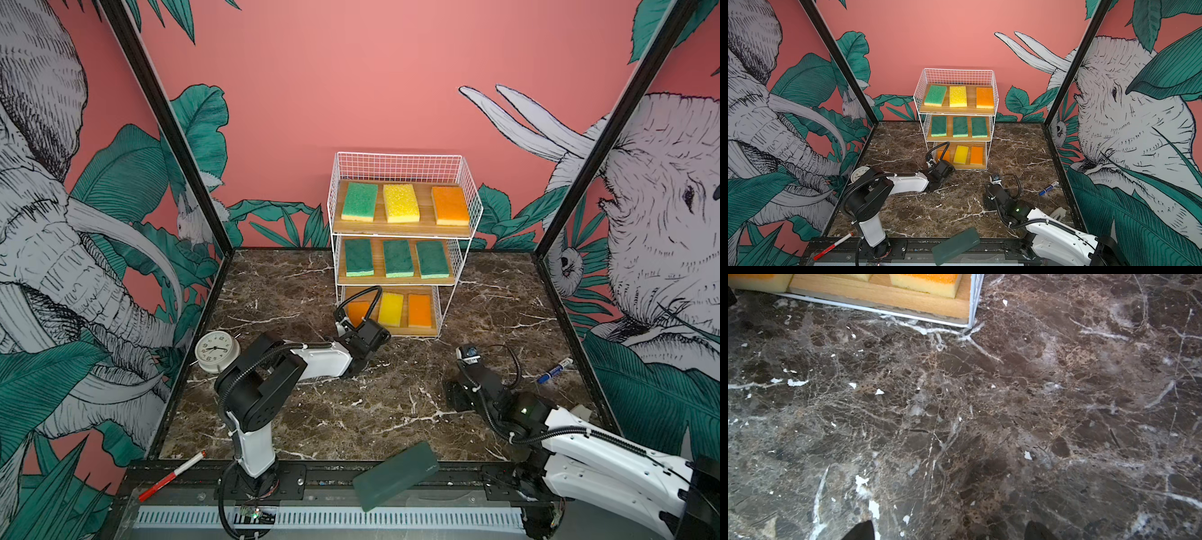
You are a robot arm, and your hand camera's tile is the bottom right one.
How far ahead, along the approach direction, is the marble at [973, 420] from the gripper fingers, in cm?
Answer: around 10.6 centimeters
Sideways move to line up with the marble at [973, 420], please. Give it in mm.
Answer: 27 millimeters right
